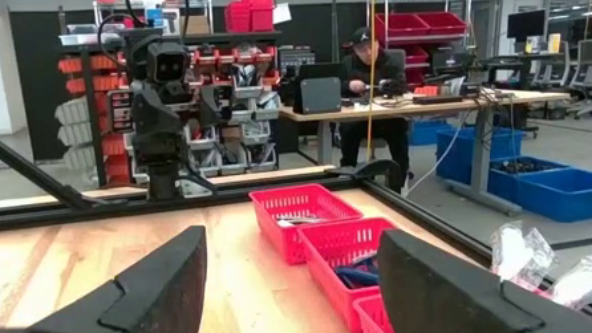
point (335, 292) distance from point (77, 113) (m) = 2.61
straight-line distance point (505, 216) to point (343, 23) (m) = 3.02
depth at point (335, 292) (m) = 0.43
